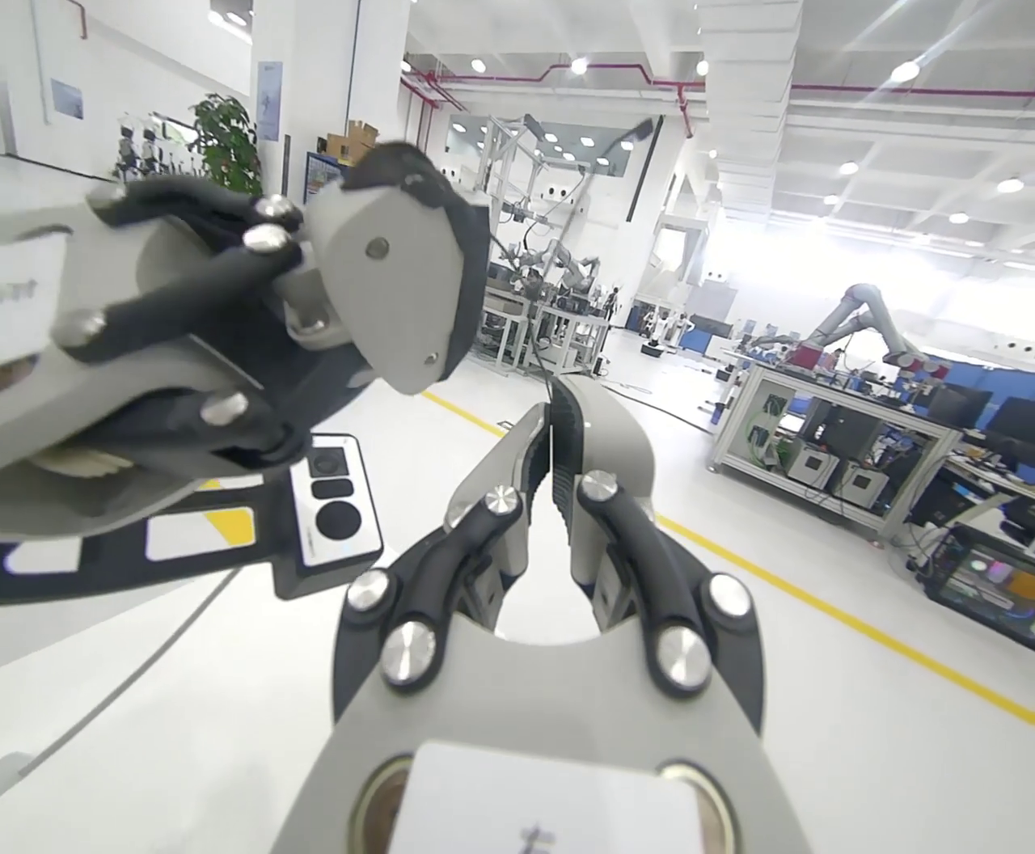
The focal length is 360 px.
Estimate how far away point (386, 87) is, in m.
4.013
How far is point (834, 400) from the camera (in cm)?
261.0
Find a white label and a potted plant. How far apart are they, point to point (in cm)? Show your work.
White label: at (469, 799), depth ≈ 4.2 cm
Potted plant: at (224, 128), depth ≈ 374.1 cm
Difference across the image ≈ 440.5 cm
Depth difference = 374.1 − 4.2 = 369.9 cm
Straight-line distance = √(difference across the image² + depth difference²) = √(440.5² + 369.9²) = 575.2 cm
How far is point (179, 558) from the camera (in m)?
0.128
